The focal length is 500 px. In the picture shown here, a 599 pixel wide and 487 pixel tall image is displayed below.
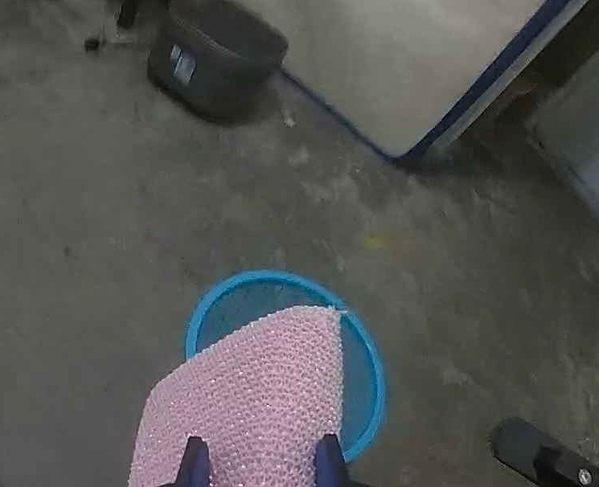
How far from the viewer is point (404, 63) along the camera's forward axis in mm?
1219

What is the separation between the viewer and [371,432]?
55.0cm

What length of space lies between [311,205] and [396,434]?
1.700ft

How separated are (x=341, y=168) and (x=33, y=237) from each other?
75.1 centimetres

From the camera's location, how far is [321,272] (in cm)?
97.6

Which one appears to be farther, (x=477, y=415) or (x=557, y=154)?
(x=557, y=154)

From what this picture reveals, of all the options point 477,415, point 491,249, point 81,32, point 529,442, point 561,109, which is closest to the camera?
point 529,442

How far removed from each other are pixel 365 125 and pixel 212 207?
594mm

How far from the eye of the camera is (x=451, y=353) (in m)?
1.023

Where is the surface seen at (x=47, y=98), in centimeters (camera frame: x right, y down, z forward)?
(-52.6, -33.4, 93.9)

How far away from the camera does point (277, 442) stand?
12.4cm

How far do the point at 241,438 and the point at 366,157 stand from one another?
1.244 metres

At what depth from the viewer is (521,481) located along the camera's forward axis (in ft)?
2.972

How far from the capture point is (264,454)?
121 mm

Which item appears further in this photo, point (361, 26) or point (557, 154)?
point (557, 154)

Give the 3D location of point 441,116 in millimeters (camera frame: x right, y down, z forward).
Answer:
(372, -342, 1242)

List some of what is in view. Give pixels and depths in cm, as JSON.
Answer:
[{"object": "pink scouring sponge", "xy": [253, 455], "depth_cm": 12.2}]

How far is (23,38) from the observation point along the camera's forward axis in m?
1.031
